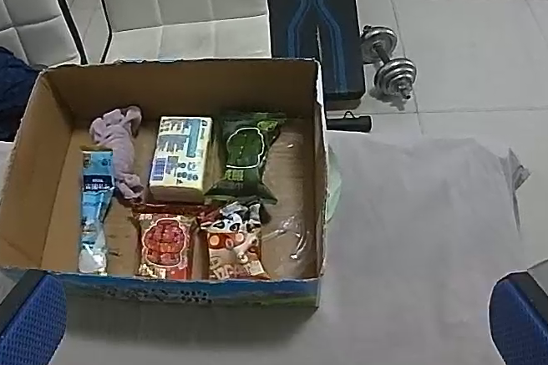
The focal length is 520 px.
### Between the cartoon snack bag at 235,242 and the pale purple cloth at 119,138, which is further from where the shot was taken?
The pale purple cloth, it's more distant.

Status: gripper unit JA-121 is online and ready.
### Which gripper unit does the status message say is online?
Unit JA-121

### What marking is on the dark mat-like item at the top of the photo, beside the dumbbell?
It has blue lines running along it.

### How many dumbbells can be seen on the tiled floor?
There is one dumbbell.

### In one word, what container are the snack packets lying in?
Box

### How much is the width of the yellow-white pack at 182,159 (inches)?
Around 2.5 inches, I'd say.

